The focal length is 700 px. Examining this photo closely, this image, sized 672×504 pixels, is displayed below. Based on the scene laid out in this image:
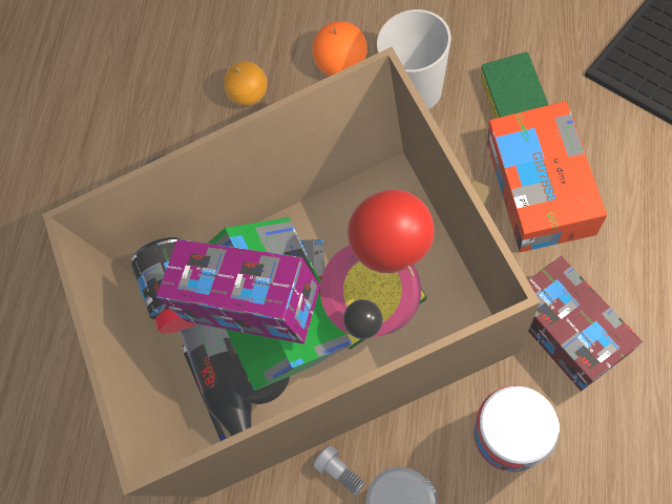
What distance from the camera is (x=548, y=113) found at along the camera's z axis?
0.83 m

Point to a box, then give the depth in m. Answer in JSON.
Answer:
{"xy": [578, 324], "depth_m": 0.742}

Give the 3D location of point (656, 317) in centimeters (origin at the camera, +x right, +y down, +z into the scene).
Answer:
(36.1, 7.4, 80.2)

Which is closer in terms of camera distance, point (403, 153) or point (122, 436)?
point (122, 436)

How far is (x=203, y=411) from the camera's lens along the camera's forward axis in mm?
847

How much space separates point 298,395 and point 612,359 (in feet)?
1.15

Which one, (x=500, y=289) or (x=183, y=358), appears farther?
(x=183, y=358)

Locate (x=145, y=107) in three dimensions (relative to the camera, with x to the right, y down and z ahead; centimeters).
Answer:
(-27.7, -21.0, 101.2)

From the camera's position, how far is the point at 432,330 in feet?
2.74

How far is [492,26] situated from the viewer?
3.154ft

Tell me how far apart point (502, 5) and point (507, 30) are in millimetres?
42

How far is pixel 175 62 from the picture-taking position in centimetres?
102.9

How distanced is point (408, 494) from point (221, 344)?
282mm

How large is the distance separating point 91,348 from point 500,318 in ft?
1.26

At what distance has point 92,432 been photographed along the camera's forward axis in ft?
2.83

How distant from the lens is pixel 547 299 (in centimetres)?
75.6

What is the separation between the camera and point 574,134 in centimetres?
82.1

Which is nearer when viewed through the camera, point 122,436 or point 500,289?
point 122,436
